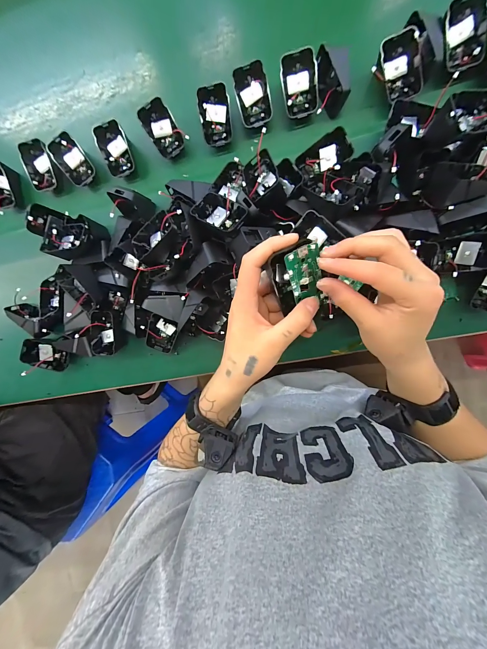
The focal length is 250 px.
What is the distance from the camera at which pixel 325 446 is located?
0.251 m

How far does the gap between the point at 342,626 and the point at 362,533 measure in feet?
0.166

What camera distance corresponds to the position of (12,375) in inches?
18.03

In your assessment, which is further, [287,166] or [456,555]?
[287,166]

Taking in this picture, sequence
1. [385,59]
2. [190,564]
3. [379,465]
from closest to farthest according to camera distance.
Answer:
1. [190,564]
2. [379,465]
3. [385,59]

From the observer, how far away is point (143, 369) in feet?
1.431

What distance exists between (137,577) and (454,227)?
1.705ft

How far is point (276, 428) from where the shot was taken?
298 mm

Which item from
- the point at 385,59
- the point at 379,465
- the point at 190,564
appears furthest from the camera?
the point at 385,59

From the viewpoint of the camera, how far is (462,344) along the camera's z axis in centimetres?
97.5

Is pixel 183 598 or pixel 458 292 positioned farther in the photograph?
pixel 458 292

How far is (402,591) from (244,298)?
211mm

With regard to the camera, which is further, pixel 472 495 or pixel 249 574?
pixel 472 495

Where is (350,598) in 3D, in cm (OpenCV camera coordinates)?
(6.0, 15.5, 14.2)

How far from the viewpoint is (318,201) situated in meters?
0.315

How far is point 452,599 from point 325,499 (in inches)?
3.14

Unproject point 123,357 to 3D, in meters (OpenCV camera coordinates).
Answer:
(-0.208, 0.057, 0.437)

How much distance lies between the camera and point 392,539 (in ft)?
0.542

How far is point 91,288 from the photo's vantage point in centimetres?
35.3

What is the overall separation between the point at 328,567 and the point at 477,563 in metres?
0.090

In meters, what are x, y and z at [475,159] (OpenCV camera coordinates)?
(0.290, -0.205, 0.314)

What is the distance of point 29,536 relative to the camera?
480mm

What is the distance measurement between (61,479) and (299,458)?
0.545 metres
